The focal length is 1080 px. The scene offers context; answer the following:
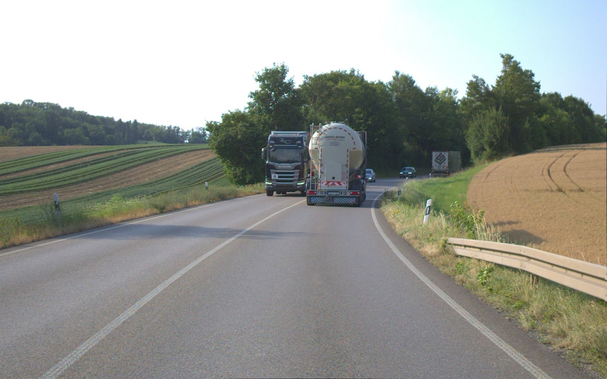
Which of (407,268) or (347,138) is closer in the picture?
(407,268)

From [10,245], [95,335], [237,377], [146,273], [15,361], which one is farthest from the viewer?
[10,245]

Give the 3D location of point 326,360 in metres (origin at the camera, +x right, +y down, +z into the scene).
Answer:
(0.21, 1.43, 8.90)

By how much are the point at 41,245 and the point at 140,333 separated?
12.4 meters

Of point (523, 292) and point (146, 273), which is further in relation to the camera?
point (146, 273)

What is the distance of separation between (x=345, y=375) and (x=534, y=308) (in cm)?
508

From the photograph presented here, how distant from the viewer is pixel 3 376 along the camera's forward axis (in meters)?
8.03

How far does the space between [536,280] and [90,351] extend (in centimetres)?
692

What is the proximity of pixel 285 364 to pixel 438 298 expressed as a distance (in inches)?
203

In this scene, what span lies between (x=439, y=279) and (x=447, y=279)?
0.39 feet

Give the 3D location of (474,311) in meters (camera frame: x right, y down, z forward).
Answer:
(1.98, 1.44, 12.43)

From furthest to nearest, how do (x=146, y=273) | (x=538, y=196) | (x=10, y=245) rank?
(x=538, y=196) → (x=10, y=245) → (x=146, y=273)

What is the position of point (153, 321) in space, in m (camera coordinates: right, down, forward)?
(-1.51, 1.37, 11.04)

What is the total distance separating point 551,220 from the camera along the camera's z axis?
55.1 metres

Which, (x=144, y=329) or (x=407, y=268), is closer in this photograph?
(x=144, y=329)

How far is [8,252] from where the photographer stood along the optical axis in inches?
782

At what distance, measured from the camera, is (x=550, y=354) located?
9.52 meters

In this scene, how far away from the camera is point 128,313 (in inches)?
457

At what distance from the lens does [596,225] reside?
5222 centimetres

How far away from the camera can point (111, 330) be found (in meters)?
10.4

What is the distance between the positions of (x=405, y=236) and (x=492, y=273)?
11.6 meters

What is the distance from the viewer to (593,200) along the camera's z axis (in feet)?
222

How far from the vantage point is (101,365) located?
8.57 metres
